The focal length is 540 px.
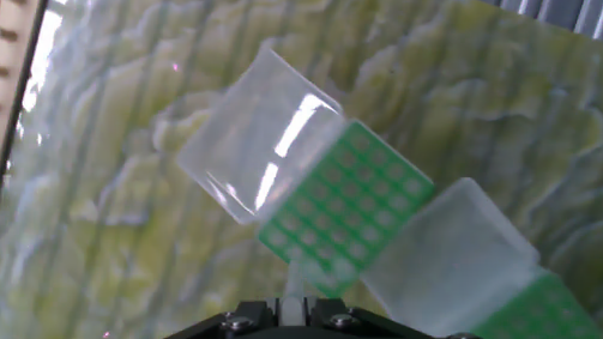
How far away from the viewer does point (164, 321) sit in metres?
0.574

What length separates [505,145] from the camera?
551 millimetres

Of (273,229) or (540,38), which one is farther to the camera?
(540,38)

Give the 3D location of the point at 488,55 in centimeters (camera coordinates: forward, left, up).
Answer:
(54.2, -18.7, 11.4)

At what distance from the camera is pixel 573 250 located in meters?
0.561

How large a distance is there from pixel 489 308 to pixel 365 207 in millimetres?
131

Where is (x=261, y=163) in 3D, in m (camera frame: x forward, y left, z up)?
(0.551, 0.040, 0.006)

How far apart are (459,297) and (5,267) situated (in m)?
0.472

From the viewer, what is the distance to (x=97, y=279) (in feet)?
1.868

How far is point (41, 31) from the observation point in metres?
0.543

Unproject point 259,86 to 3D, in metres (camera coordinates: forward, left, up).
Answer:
(0.545, 0.042, 0.084)

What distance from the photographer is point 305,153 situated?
1.799ft

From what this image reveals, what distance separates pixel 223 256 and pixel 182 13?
25.1 cm

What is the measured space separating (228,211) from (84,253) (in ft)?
0.513

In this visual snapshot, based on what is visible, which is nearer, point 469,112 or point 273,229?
point 273,229

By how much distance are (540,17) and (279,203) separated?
0.332 meters

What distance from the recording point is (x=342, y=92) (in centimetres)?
54.7

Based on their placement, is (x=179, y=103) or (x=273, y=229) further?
(x=179, y=103)

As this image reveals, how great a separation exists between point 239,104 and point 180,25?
0.098 metres

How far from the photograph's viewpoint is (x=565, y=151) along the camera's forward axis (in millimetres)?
551

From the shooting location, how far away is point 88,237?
0.565 metres
